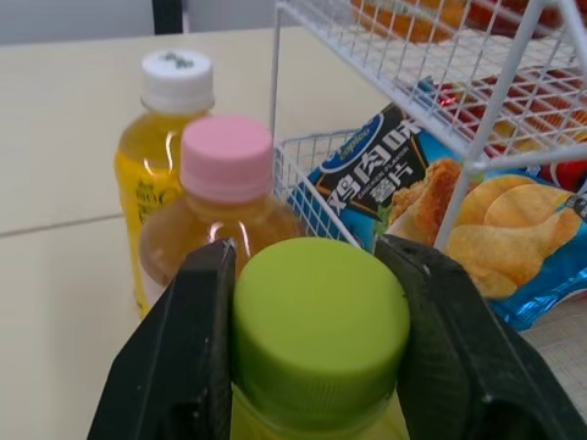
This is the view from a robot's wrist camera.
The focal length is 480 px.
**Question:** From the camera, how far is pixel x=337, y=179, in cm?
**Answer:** 29.7 cm.

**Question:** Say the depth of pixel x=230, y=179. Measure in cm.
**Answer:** 14.5 cm.

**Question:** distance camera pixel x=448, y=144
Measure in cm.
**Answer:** 16.9 cm.

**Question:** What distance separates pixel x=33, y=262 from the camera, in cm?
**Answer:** 30.6 cm.

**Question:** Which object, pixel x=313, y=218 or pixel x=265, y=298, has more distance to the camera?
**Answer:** Pixel x=313, y=218.

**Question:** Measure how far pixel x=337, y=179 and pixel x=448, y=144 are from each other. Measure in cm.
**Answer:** 13.1 cm.

